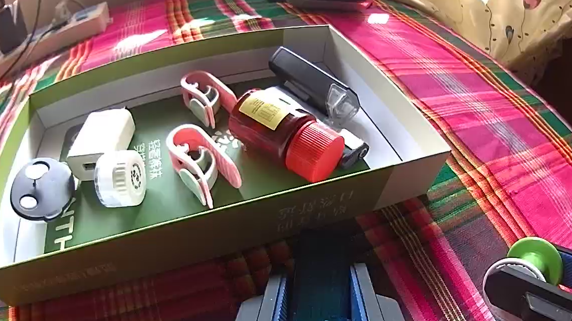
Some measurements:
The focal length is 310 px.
Q1. If the image were flipped top to bottom before planning, on which side, left or right, would the spool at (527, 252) appear?
(A) left
(B) right
A1. (B)

Q2. Discarding the one that sits lower in the picture, which of the red-capped bottle at (273, 125) or the spool is kept?
(A) the spool
(B) the red-capped bottle
A2. (B)

Q3. If the photo were cut vertically halfway between the spool and the red-capped bottle at (273, 125), would the spool be on the right or left piece?
(A) right
(B) left
A3. (A)

Q4. If the image were mirrored left-to-right, which side would the red-capped bottle at (273, 125) be on relative to the white charger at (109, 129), left or right?
(A) right
(B) left
A4. (B)

